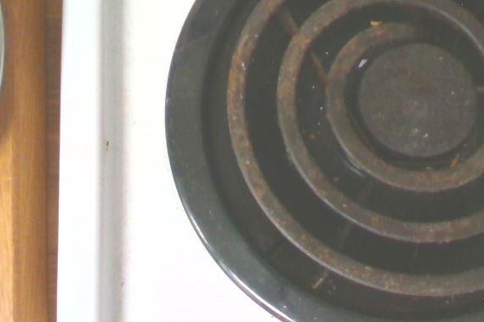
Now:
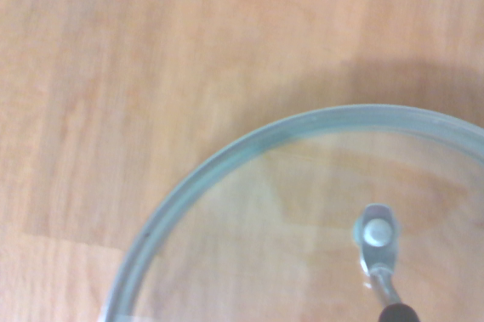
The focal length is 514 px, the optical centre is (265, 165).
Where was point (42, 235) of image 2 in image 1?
out of view
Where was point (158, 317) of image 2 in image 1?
out of view
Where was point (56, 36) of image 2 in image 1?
out of view
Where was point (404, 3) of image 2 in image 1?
out of view
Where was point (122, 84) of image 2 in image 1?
out of view
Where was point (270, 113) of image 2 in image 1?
out of view
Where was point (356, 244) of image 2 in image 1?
out of view
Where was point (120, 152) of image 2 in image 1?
out of view
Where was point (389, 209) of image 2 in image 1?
out of view
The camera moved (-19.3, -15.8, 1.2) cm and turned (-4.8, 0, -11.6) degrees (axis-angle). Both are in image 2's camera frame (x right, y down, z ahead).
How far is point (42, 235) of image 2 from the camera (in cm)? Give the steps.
In image 1: out of view, so can't triangulate
Depth by eye ≈ 18.8 cm
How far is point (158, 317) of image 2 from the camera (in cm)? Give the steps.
In image 1: out of view, so can't triangulate
Depth by eye ≈ 18.6 cm
